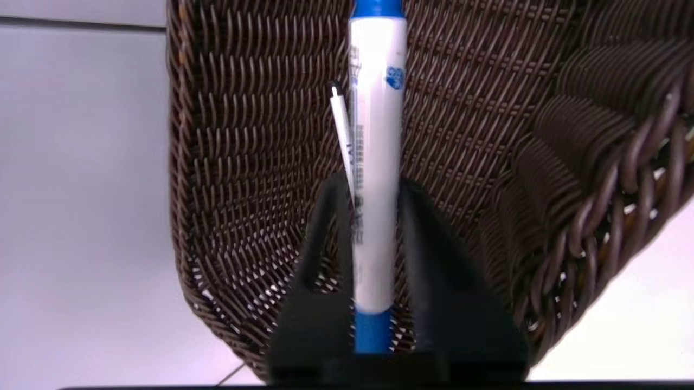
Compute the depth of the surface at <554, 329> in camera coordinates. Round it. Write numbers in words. four inches
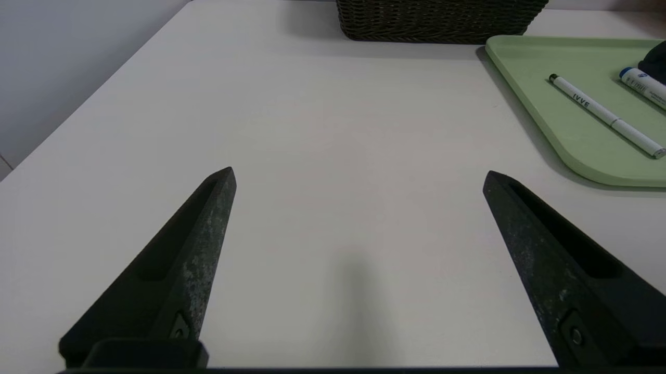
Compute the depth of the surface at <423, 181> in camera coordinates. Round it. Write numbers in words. ten inches
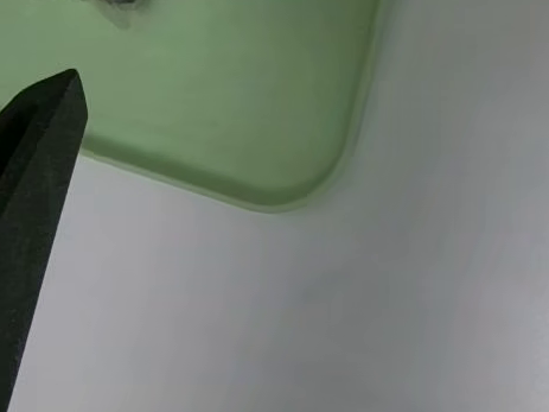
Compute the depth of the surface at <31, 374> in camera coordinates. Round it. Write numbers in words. fourteen inches
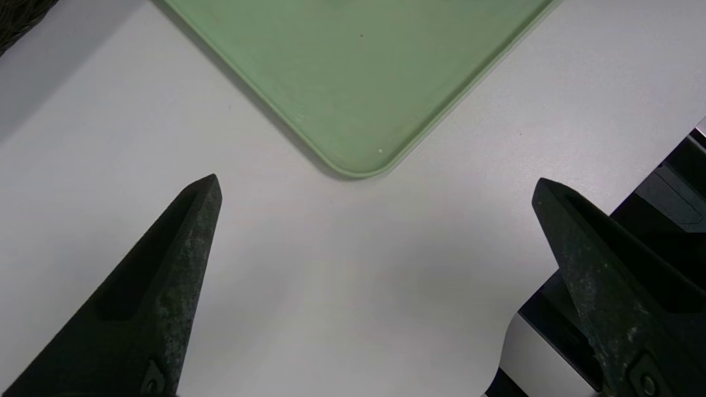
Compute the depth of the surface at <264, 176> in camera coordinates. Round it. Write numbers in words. twelve inches
